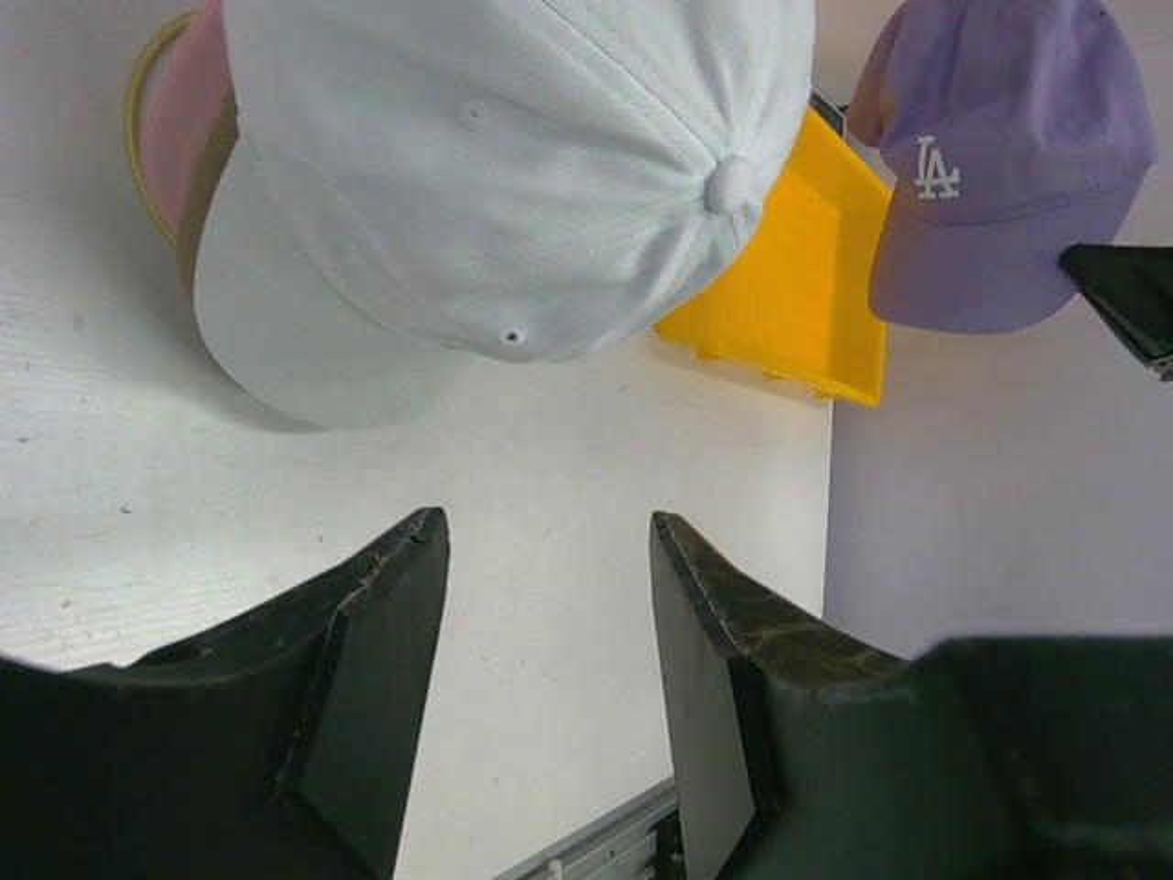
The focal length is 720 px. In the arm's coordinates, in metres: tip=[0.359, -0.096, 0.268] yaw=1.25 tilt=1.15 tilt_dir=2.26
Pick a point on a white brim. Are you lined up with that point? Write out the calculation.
White brim: pixel (279, 329)
Where the gripper would land if lowered vertically: (128, 486)
Error right in the image: about 0.029 m
Error up in the image: about 0.062 m
Image right, in the arm's axes = (cos(yaw), sin(yaw)) = (cos(1.25), sin(1.25)) = (0.315, 0.949)
Image up, in the arm's axes = (-sin(yaw), cos(yaw)) = (-0.949, 0.315)
Move = error right * image right + error up * image up = 0.029 * (0.315, 0.949) + 0.062 * (-0.949, 0.315) = (-0.050, 0.047) m
Goal = tip + move = (0.359, -0.096) + (-0.050, 0.047) = (0.309, -0.049) m
Length of the move = sqrt((-0.050)^2 + 0.047^2) = 0.069 m
Lined up (within 0.02 m)? 0.069 >= 0.02, so no
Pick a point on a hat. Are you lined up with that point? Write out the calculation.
Hat: pixel (405, 191)
Where the gripper would land if lowered vertically: (128, 486)
Error right in the image: about 0.002 m
Error up in the image: about 0.082 m
Image right, in the arm's axes = (cos(yaw), sin(yaw)) = (cos(1.25), sin(1.25)) = (0.315, 0.949)
Image up, in the arm's axes = (-sin(yaw), cos(yaw)) = (-0.949, 0.315)
Move = error right * image right + error up * image up = 0.002 * (0.315, 0.949) + 0.082 * (-0.949, 0.315) = (-0.077, 0.028) m
Goal = tip + move = (0.359, -0.096) + (-0.077, 0.028) = (0.282, -0.068) m
Length of the move = sqrt((-0.077)^2 + 0.028^2) = 0.082 m
Lined up (within 0.02 m)? 0.082 >= 0.02, so no
